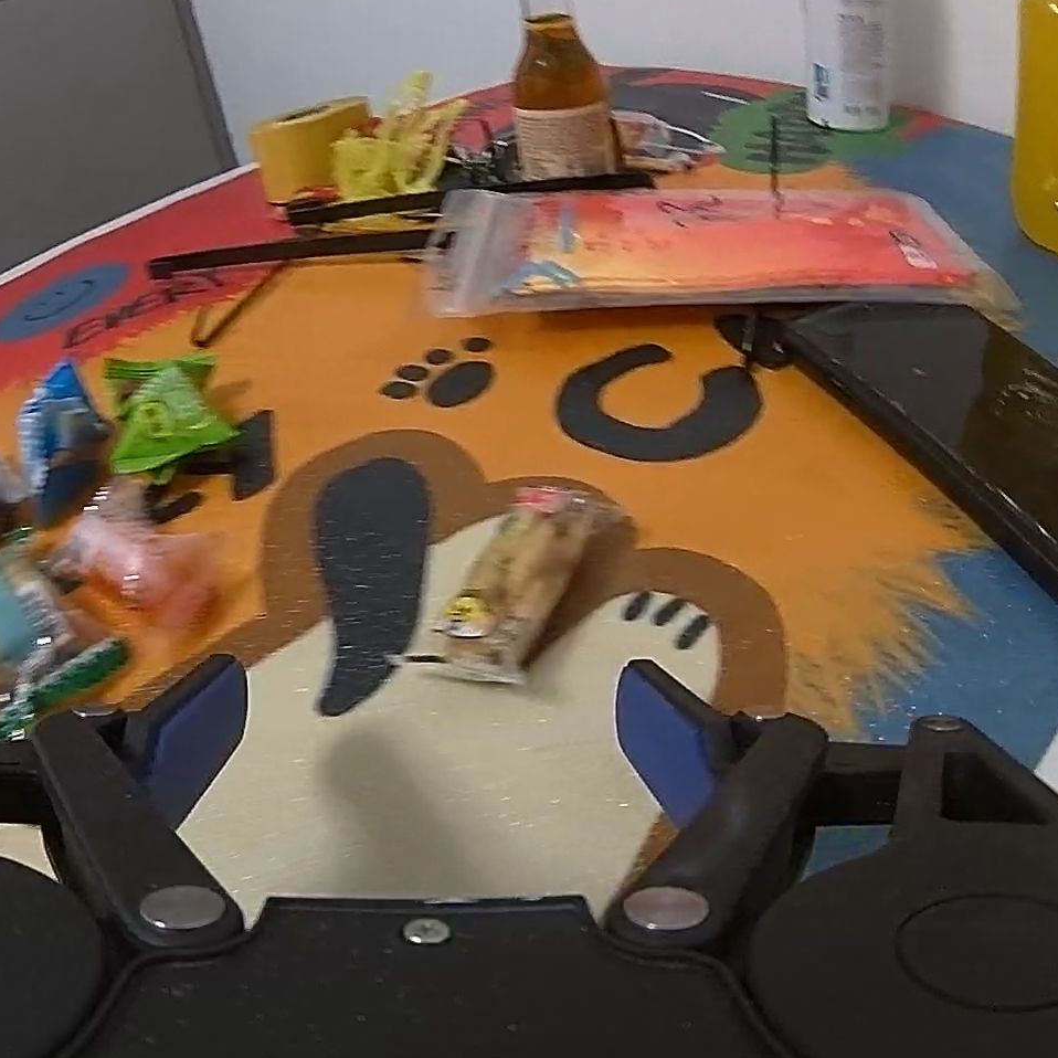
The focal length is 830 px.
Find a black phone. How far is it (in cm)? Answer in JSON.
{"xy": [1030, 451], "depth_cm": 19.0}
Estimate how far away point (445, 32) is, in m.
0.984
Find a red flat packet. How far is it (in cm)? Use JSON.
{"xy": [689, 253], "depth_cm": 29.3}
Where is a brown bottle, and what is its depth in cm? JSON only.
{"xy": [550, 63], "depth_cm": 37.6}
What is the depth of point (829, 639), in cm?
17.5
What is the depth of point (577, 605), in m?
0.202
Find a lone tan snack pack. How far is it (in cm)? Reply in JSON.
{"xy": [520, 582], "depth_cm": 18.7}
